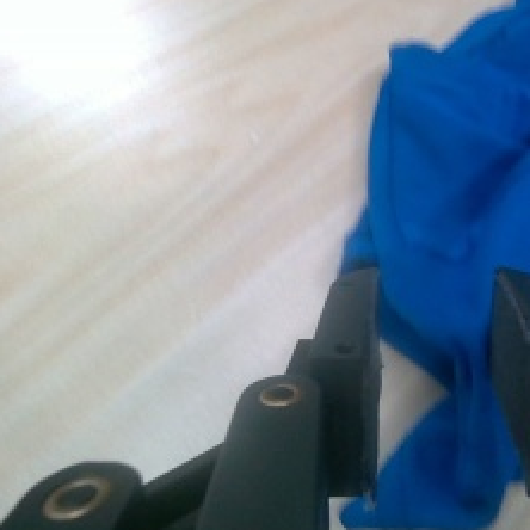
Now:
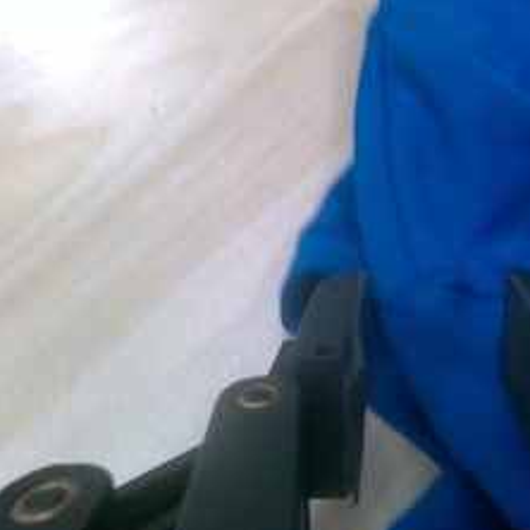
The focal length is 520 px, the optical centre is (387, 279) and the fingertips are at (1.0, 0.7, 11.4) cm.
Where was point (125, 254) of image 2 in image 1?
[232, 238]
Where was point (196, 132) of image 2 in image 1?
[281, 155]
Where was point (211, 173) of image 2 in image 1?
[293, 183]
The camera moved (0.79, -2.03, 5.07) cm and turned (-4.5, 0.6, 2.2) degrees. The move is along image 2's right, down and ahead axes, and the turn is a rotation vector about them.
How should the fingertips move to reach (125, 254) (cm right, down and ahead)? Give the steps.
Match in image 1: (232, 238)
Lens distortion: small
Corrected for the turn = (232, 238) rotated by (4.5, -0.6, -2.2) degrees = (222, 203)
Disparity in x = 222 - 125 = 97 px
Pixels from centre = 222 - 387 = -165 px
Depth = (focal length × move right - pixels from centre × move ahead) / disparity = (520 × 0.79 - (-165) × 5.07) / 97 = (410.8 - (-836.55)) / 97 = 1247.35 / 97 = 12.9 cm
Right of the camera = (x - centre x) × depth / focal length = (125 - 387) × 12.9 / 520 = -6.5 cm
Down from the camera = (y - centre y) × depth / focal length = (254 - 279) × 12.9 / 520 = -0.6 cm
From the fingertips = (right, down, depth) - fingertips = (-6.5, -0.6, 12.9) - (1.0, 0.7, 11.4) = (-7.5, -1.3, 1.5) cm
Between the fingers? no
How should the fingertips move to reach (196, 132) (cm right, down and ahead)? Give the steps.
Match in image 1: (281, 155)
Lens distortion: small
Corrected for the turn = (281, 155) rotated by (4.5, -0.6, -2.2) degrees = (267, 115)
Disparity in x = 267 - 196 = 71 px
Pixels from centre = 267 - 387 = -120 px
Depth = (focal length × move right - pixels from centre × move ahead) / disparity = (520 × 0.79 - (-120) × 5.07) / 71 = (410.8 - (-608.4)) / 71 = 1019.2 / 71 = 14.4 cm
Right of the camera = (x - centre x) × depth / focal length = (196 - 387) × 14.4 / 520 = -5.3 cm
Down from the camera = (y - centre y) × depth / focal length = (132 - 279) × 14.4 / 520 = -4.1 cm
From the fingertips = (right, down, depth) - fingertips = (-5.3, -4.1, 14.4) - (1.0, 0.7, 11.4) = (-6.3, -4.8, 3.0) cm
Between the fingers? no
